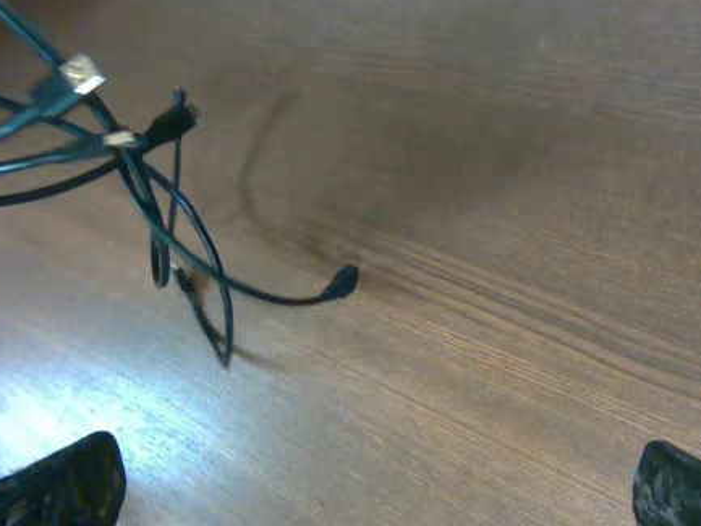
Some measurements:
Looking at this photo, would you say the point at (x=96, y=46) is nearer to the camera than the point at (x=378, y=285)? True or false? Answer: false
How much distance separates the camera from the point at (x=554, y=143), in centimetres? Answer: 37.8 centimetres
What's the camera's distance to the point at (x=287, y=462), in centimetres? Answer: 39.1 centimetres
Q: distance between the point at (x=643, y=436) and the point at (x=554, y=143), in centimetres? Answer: 20.8 centimetres
